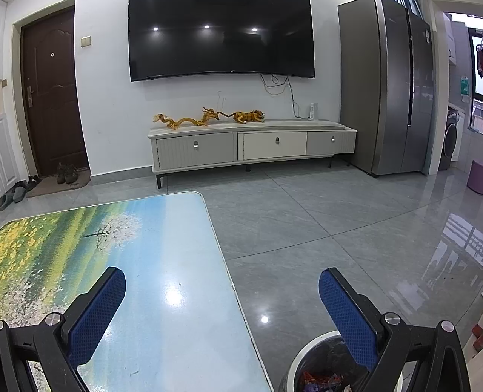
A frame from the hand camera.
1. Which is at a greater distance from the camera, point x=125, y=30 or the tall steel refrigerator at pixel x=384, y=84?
tall steel refrigerator at pixel x=384, y=84
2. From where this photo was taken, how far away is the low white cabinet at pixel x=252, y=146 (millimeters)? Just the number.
1759
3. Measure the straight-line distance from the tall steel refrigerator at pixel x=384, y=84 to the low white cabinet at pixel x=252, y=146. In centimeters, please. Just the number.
129.1
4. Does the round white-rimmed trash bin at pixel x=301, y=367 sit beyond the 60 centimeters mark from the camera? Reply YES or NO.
NO
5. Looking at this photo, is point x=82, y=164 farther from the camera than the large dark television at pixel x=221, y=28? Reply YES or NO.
YES
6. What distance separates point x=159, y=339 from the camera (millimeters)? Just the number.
211
